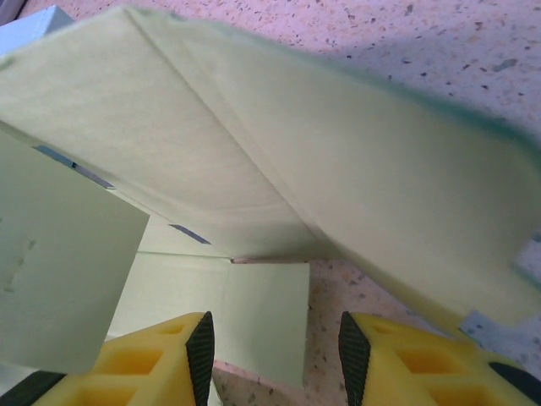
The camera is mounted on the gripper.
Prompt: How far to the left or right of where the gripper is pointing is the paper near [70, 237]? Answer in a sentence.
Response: The lateral offset of the paper near [70, 237] from the gripper fingertips is 1.6 inches left.

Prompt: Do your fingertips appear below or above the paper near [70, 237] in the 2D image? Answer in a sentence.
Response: In the 2D image, the fingertips are below the paper near [70, 237].

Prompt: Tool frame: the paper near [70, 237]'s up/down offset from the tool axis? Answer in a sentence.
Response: To line the gripper up with the paper near [70, 237] in its own frame, it must move 1.5 inches up.

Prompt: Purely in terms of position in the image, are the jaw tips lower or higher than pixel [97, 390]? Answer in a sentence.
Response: In the image, the jaw tips appear higher than pixel [97, 390].

